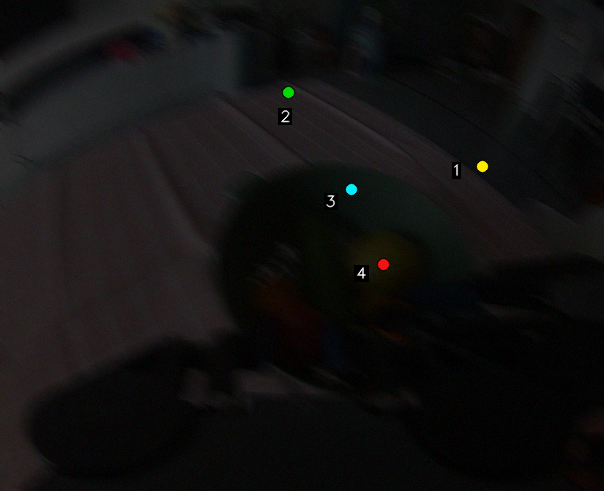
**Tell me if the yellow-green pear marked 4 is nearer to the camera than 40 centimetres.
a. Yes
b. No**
a

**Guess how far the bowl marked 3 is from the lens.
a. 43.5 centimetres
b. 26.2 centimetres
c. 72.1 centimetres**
b

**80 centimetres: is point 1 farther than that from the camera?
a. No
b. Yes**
b

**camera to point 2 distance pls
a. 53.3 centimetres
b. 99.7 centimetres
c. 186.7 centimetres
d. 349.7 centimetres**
a

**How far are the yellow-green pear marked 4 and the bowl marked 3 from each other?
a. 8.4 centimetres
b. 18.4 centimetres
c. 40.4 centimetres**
a

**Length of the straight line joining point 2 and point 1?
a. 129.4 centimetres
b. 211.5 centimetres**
a

